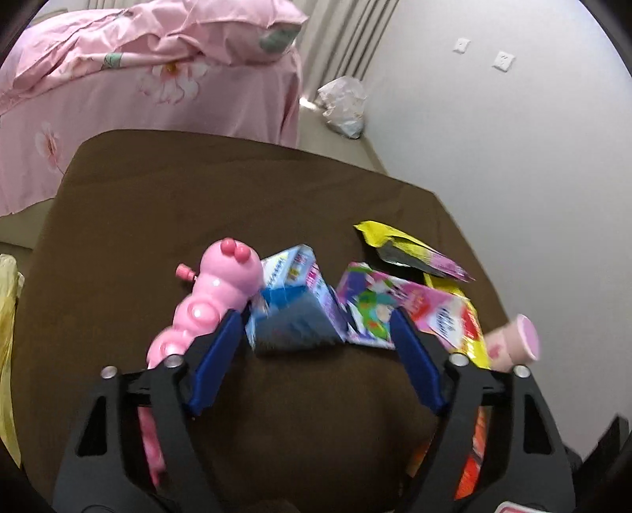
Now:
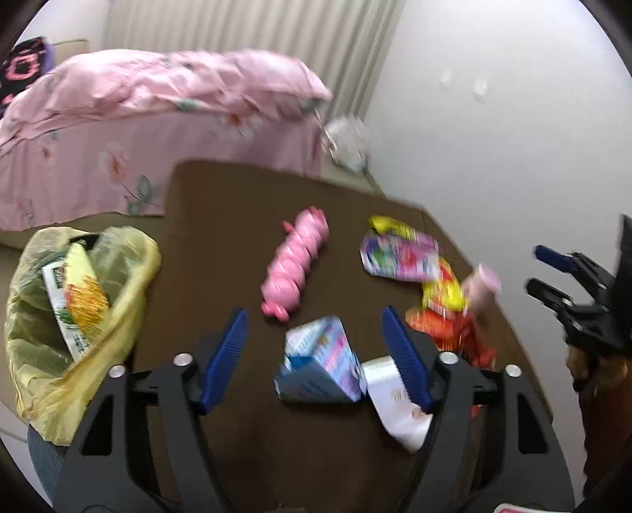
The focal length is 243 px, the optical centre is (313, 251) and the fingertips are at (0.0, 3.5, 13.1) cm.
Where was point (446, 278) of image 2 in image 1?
[470, 331]
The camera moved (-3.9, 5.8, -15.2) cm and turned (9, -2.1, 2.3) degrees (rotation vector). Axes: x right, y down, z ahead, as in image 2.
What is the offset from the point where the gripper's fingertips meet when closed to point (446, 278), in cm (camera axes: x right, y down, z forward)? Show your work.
Match in image 1: (470, 331)
Lens distortion: too large to triangulate
Depth ≈ 31.5 cm
Right of the camera ≈ 19.5 cm
Down from the camera ≈ 4.0 cm
From the fingertips = (right, down, depth) - fingertips = (19.5, 4.0, 31.5) - (0.0, 3.5, 13.1) = (19.5, 0.5, 18.4) cm
Would closing now pinch that exact spot? no
